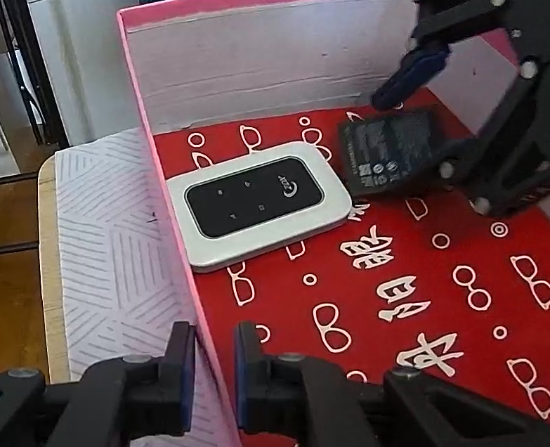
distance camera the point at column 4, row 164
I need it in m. 1.205 metres.
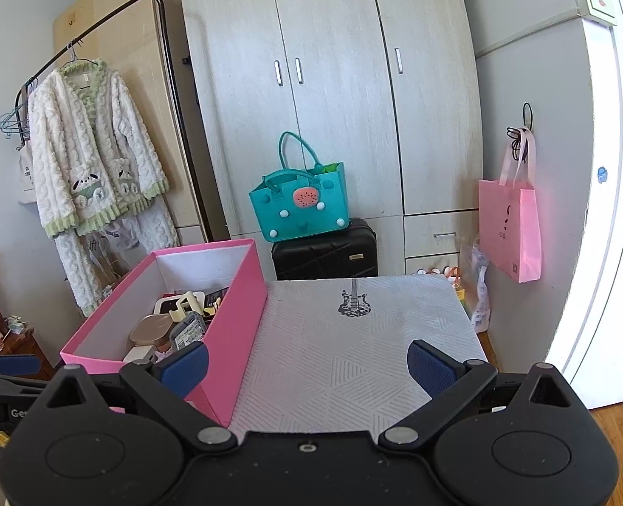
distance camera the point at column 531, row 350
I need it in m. 0.783 metres.
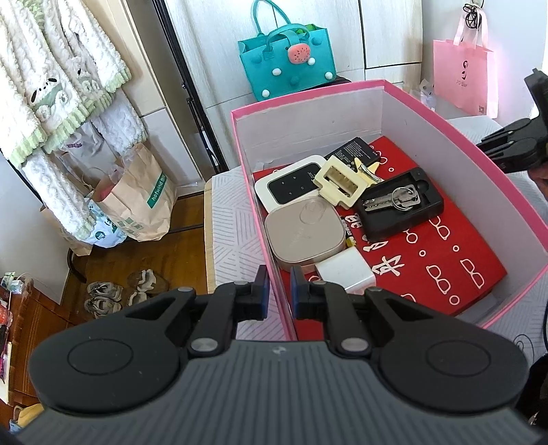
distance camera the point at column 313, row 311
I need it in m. 0.096 metres.
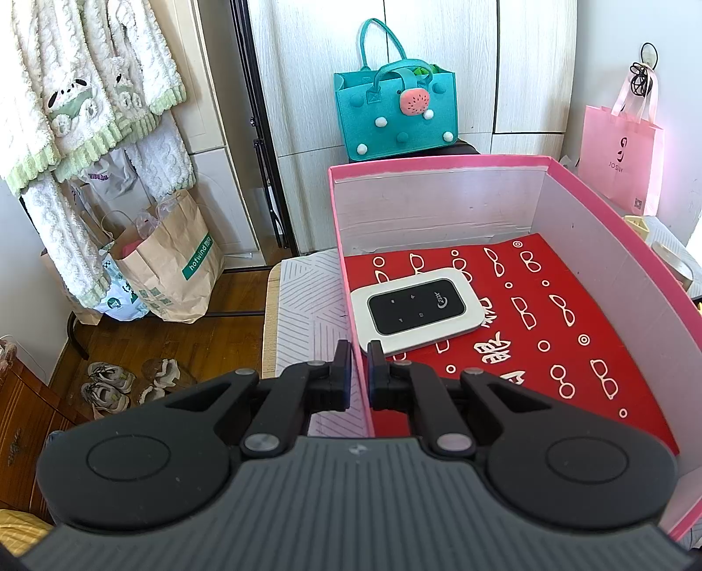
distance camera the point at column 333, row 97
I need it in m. 0.833 metres.
